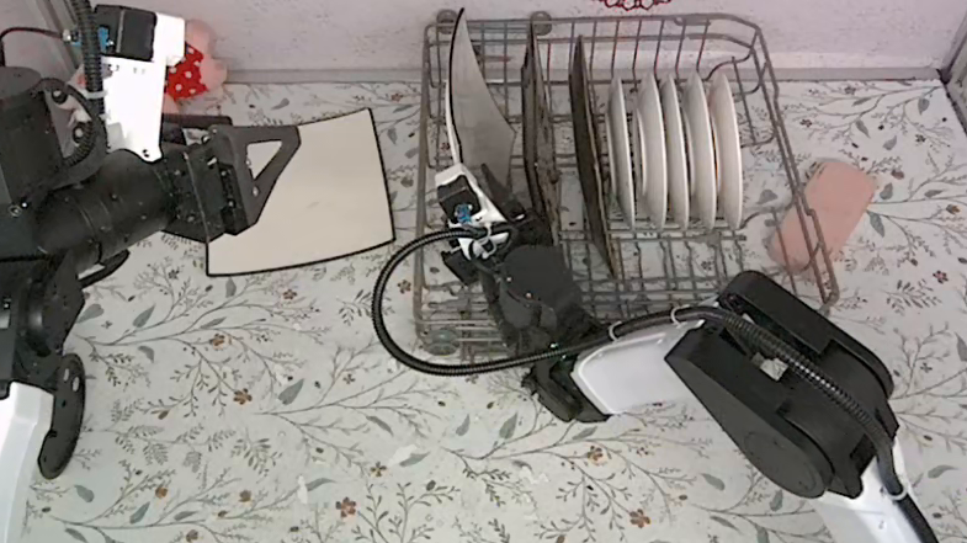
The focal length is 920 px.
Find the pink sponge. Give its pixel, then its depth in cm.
(837, 193), 109.6 cm
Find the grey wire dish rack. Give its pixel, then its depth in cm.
(642, 227), 107.7 cm
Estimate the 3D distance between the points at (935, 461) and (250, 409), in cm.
68.1
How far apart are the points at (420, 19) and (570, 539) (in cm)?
67.2
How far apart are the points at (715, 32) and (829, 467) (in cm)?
73.6
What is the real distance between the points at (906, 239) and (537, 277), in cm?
54.1
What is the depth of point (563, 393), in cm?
79.3
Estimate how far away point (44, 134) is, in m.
0.490
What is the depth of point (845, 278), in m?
1.038
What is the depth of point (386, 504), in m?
0.872
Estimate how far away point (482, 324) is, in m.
0.994
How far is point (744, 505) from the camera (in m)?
0.875
